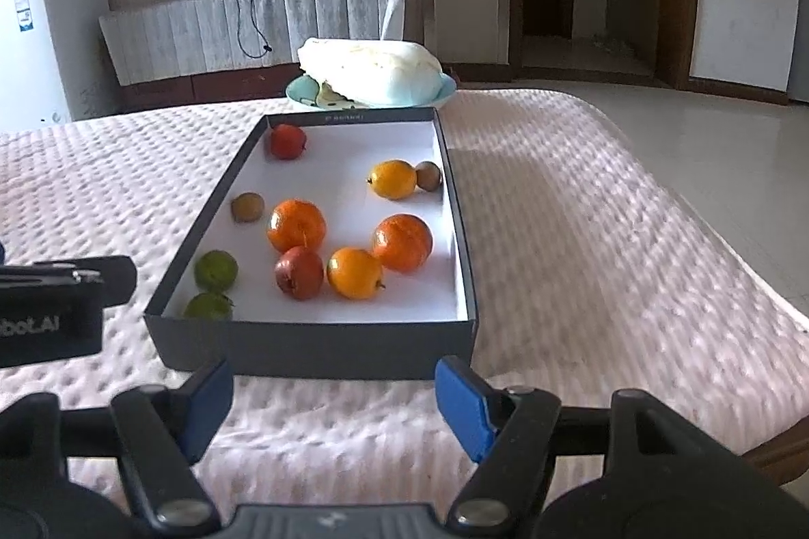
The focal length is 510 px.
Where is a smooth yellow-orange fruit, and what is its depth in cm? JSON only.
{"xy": [354, 274], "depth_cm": 30.1}
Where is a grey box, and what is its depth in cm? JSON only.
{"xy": [320, 351], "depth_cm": 25.0}
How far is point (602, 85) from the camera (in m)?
2.245
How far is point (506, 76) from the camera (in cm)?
217.5
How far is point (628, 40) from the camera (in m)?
2.738
